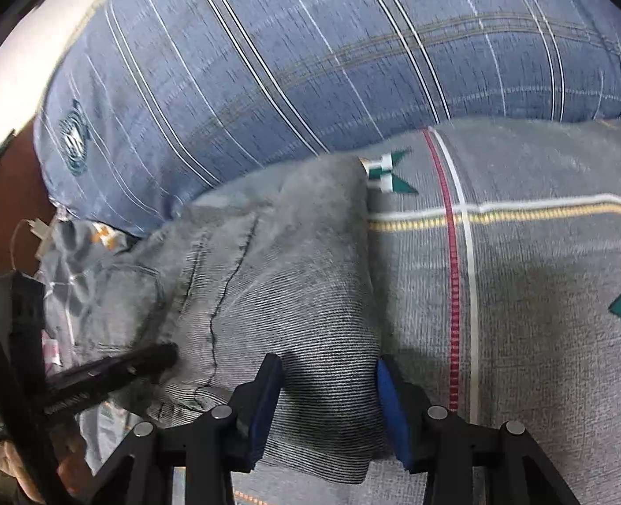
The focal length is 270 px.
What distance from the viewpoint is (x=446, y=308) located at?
117mm

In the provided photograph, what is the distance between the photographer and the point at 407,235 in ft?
0.50

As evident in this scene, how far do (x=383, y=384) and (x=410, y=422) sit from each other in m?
0.03

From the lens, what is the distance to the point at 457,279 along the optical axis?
0.12 m

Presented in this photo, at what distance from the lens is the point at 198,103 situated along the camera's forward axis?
0.927 ft

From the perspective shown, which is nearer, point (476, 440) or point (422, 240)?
point (476, 440)

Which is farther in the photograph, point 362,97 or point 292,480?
point 362,97

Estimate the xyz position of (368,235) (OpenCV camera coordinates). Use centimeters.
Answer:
(3.6, -1.1, 16.8)

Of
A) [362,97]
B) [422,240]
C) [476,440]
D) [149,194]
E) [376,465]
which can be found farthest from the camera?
[149,194]

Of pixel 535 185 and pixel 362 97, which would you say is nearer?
pixel 535 185

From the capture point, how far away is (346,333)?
11.6 centimetres

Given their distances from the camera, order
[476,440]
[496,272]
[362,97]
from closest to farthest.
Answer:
[476,440] < [496,272] < [362,97]

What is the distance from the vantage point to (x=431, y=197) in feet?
0.53

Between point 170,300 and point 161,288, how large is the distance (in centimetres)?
3.0

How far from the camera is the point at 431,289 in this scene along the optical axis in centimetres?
12.6

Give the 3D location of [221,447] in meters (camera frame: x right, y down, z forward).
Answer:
(-0.026, 0.053, 0.058)

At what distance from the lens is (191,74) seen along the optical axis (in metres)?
0.26

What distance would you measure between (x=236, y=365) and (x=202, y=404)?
0.04 meters

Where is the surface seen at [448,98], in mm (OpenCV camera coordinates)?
(140, -169, 226)

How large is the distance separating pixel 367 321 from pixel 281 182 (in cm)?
20.0

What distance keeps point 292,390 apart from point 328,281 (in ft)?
0.19

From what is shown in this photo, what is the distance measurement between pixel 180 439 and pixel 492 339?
0.13 m

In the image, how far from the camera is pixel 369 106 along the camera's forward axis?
25.8 cm
